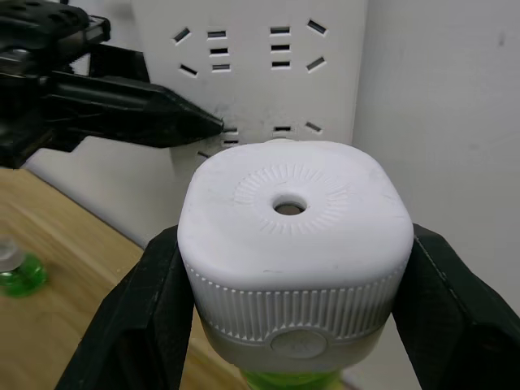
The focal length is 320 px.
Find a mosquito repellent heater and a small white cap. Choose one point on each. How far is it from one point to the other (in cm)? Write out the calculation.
Mosquito repellent heater: pixel (296, 231), depth ≈ 7.3 cm
Small white cap: pixel (11, 255), depth ≈ 32.2 cm
Gap in the image plane ≈ 27.0 cm
Depth gap = 32.2 − 7.3 = 24.9 cm
Distance = √(gap in the image plane² + depth gap²) = √(27.0² + 24.9²) = 36.7 cm
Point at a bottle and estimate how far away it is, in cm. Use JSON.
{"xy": [22, 272], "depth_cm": 34.0}
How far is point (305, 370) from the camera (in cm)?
8.1
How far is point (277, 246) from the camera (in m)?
0.069
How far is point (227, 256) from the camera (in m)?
0.067
